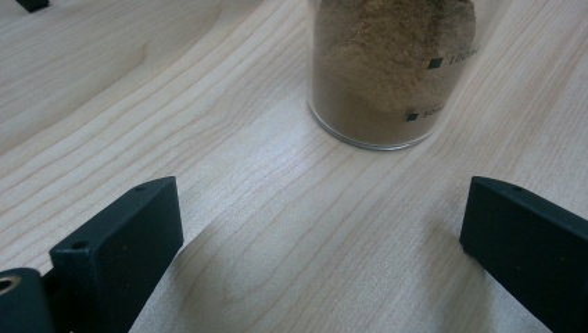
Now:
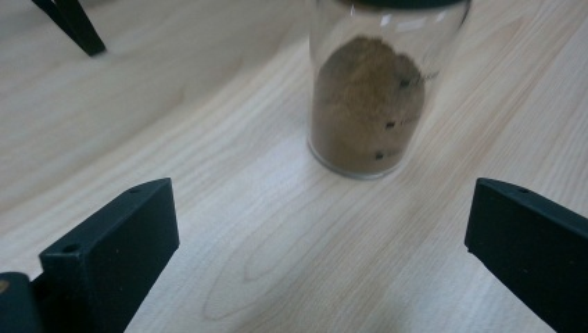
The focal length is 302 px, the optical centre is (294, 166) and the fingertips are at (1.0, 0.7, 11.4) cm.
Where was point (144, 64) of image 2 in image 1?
[97, 19]
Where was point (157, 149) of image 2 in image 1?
[110, 122]
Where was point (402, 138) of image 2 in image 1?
[443, 89]
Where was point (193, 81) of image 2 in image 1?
[158, 36]
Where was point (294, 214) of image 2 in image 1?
[293, 203]
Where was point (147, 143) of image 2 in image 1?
[98, 116]
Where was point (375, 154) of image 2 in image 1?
[405, 114]
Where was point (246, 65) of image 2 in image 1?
[226, 14]
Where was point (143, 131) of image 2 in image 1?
[93, 100]
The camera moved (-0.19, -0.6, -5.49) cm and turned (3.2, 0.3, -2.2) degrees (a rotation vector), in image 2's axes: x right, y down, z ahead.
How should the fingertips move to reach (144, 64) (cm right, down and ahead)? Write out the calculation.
Same point in image 1: (97, 19)
Lens distortion: small
Without the rotation = (97, 19) rotated by (-3.2, -0.3, 2.2) degrees = (105, 32)
Parallax in x = 105 - 144 = -39 px
Pixels from centre = 105 - 294 = -189 px
Depth = (focal length * move right - pixels from centre * move ahead) / parallax = (302 * (-0.19) - (-189) * (-5.49)) / (-39) = (-57.38 - 1037.61) / (-39) = -1094.99 / (-39) = 28.1 cm
Right of the camera = (x - centre x) * depth / focal length = (144 - 294) * 28.1 / 302 = -14.0 cm
Down from the camera = (y - centre y) * depth / focal length = (64 - 166) * 28.1 / 302 = -9.5 cm
Offset = (right, down, depth) - fingertips = (-14.0, -9.5, 28.1) - (1.0, 0.7, 11.4) = (-15.0, -10.2, 16.7) cm
Between the fingers? no
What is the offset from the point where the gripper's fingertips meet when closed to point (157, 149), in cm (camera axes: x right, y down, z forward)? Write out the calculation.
Same point in image 1: (110, 122)
Lens distortion: small
Without the rotation = (110, 122) rotated by (-3.2, -0.3, 2.2) degrees = (111, 132)
Parallax in x = 111 - 157 = -46 px
Pixels from centre = 111 - 294 = -183 px
Depth = (focal length * move right - pixels from centre * move ahead) / parallax = (302 * (-0.19) - (-183) * (-5.49)) / (-46) = (-57.38 - 1004.67) / (-46) = -1062.05 / (-46) = 23.1 cm
Right of the camera = (x - centre x) * depth / focal length = (157 - 294) * 23.1 / 302 = -10.5 cm
Down from the camera = (y - centre y) * depth / focal length = (149 - 166) * 23.1 / 302 = -1.3 cm
Offset = (right, down, depth) - fingertips = (-10.5, -1.3, 23.1) - (1.0, 0.7, 11.4) = (-11.5, -2.0, 11.7) cm
Between the fingers? no
